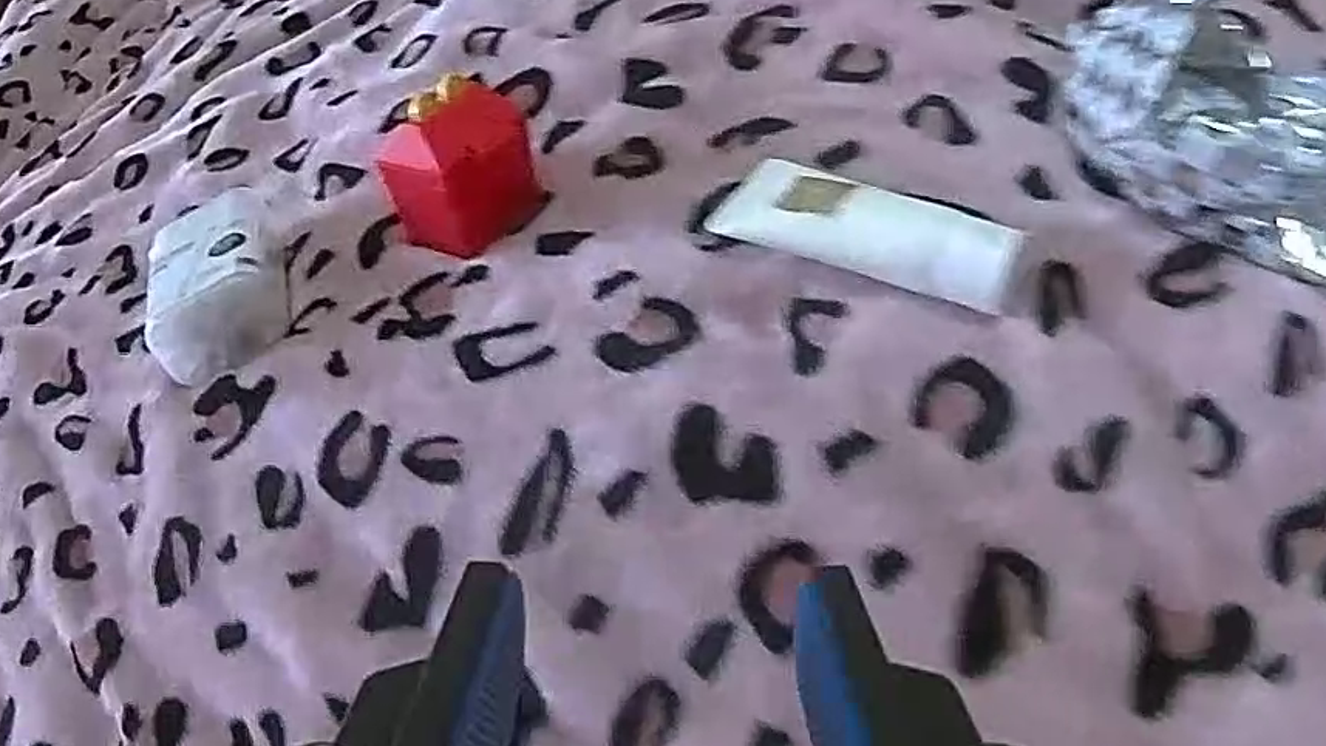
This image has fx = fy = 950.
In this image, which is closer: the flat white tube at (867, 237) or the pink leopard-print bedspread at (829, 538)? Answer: the pink leopard-print bedspread
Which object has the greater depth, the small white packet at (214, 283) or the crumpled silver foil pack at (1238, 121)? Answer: the small white packet
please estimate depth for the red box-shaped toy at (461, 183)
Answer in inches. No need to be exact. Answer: 14 in
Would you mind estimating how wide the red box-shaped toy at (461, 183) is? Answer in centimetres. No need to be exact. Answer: 6 cm
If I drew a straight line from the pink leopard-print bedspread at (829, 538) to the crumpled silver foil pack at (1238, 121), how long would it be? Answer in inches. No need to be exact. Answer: 7 in
